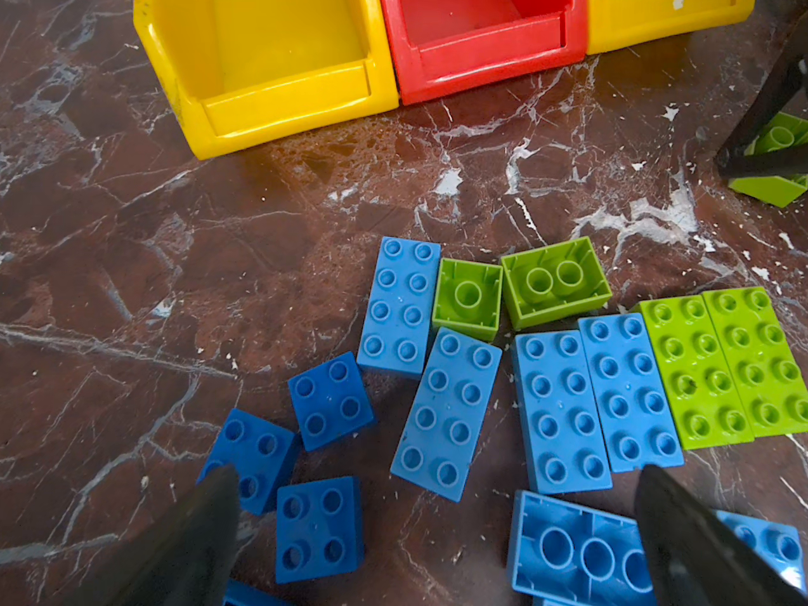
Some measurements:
The Euclidean distance from the gripper fingertips to the long green brick at (x=778, y=405) is 7.2 in.
The left/right gap between the gripper fingers and the small green brick at (x=702, y=395) measures 4.8 in right.
Looking down the gripper's axis, the fingertips are behind the small green brick at (x=702, y=395) by 3.3 in.
